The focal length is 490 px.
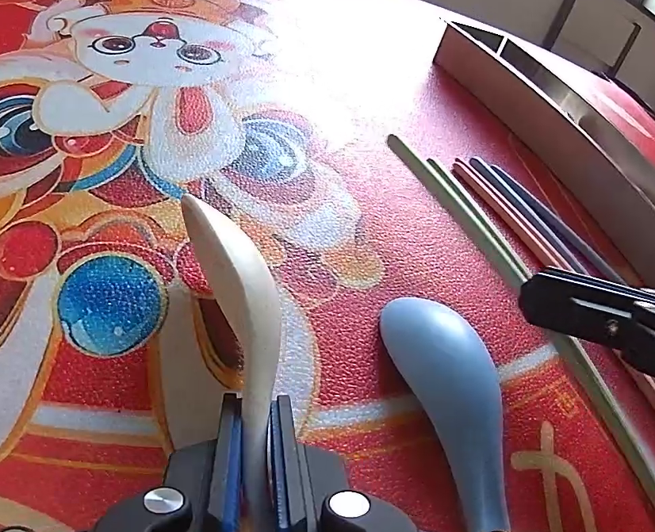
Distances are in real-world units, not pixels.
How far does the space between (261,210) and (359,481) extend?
0.110m

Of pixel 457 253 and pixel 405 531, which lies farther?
pixel 457 253

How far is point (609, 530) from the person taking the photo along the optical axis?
5.55 inches

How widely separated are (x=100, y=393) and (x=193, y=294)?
0.151ft

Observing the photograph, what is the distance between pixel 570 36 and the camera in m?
1.365

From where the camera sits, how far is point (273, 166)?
0.214 m

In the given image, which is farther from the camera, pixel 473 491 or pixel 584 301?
pixel 584 301

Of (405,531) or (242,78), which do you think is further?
(242,78)

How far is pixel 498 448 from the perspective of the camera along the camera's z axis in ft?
0.455

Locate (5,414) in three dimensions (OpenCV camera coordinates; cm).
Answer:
(-8.5, 4.0, 10.5)

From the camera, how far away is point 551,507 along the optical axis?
0.142m

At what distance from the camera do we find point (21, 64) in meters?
0.216

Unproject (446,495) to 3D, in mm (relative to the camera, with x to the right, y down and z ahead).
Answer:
(38, 68, 134)

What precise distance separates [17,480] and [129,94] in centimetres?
19.1

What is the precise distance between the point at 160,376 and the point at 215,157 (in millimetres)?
109

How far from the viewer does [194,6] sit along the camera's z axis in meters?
0.331

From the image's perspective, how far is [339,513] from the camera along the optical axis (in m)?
0.076

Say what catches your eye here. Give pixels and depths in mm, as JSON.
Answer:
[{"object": "white spoon", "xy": [239, 271], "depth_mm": 122}]
